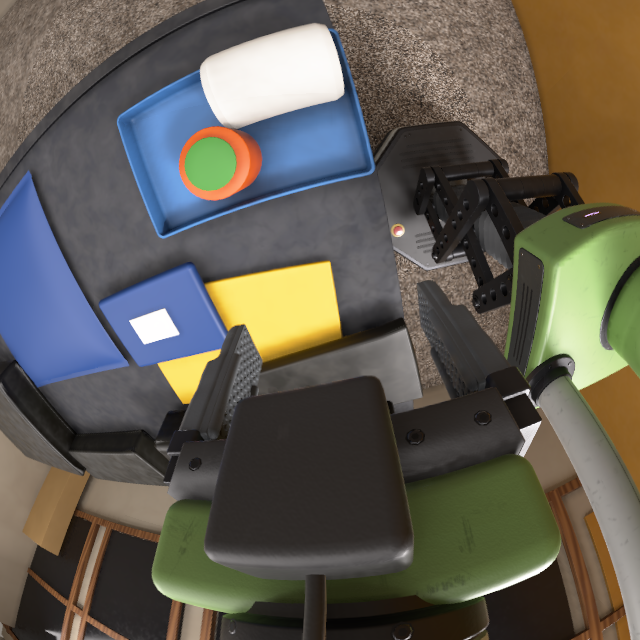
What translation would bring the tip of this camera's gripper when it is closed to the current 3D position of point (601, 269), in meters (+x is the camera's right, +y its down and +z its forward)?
(0.291, -0.056, 0.041)

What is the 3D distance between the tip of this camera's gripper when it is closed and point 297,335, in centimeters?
37.6

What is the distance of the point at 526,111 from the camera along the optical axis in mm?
808

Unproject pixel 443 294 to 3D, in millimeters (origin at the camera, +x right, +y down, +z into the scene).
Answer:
(59, -12, 128)

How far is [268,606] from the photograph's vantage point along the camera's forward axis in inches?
1.35

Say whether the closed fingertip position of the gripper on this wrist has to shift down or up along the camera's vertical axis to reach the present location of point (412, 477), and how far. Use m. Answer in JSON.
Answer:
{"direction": "down", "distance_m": 0.032}

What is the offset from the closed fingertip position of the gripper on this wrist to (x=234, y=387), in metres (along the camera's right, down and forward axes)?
(-0.047, 0.028, -0.033)

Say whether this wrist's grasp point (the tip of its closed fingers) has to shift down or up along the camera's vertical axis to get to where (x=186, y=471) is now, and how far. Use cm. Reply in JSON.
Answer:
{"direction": "down", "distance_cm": 4.1}

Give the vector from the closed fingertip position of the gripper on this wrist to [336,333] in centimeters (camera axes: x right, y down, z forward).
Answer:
(2.2, 2.2, 36.9)

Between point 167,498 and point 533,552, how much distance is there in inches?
81.08

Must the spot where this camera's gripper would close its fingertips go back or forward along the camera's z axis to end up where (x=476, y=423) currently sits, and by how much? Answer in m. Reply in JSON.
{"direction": "back", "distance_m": 0.098}

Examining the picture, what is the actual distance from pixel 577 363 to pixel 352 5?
1.34 m

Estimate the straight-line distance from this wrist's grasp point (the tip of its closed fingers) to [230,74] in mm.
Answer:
290

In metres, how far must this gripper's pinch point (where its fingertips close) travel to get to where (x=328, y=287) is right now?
0.32

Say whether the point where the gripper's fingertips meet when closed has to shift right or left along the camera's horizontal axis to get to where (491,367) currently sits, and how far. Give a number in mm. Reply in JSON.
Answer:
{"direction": "right", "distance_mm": 49}

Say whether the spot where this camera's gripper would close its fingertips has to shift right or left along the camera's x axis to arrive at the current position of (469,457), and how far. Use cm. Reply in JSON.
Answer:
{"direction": "right", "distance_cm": 2.5}

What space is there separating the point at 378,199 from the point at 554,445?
1.55m

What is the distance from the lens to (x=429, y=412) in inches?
2.65

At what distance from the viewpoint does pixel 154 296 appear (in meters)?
0.46

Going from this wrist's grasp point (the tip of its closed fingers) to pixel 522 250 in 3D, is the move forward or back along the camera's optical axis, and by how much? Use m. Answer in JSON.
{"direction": "forward", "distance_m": 0.093}
